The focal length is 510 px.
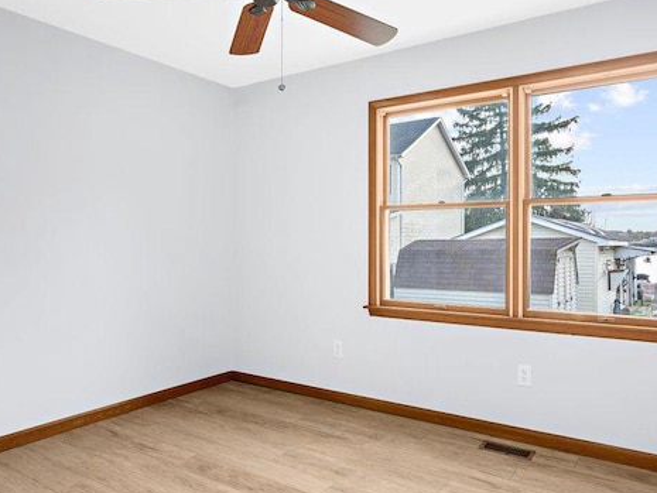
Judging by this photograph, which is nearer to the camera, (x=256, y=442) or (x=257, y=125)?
(x=256, y=442)

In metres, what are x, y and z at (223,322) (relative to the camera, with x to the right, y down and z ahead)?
(-0.90, 0.66, 4.47)

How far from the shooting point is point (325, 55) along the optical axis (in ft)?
12.2

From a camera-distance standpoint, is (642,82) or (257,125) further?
(257,125)

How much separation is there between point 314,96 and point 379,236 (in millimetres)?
1250

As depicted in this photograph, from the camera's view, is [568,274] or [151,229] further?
[151,229]

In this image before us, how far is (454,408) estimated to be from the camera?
11.0 feet

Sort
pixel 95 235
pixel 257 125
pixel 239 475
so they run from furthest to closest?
pixel 257 125, pixel 95 235, pixel 239 475

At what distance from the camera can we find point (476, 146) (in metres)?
3.35

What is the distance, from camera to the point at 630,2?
2.72 meters

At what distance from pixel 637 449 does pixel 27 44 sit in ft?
13.9

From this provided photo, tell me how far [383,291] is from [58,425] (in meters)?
2.31

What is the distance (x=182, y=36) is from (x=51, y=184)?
4.16 ft

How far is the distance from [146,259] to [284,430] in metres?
1.63

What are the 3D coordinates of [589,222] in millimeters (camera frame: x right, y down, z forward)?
(1542, -141, 2927)

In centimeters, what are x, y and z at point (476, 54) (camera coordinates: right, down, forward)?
(96, -124, 326)

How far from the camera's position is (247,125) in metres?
4.47

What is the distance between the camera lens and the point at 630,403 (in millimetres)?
2710

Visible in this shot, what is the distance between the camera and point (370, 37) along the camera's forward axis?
239cm

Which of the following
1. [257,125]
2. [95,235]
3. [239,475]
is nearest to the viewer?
[239,475]

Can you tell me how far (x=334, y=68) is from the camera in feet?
12.9

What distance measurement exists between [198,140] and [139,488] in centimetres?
267

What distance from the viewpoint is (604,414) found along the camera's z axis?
9.17ft
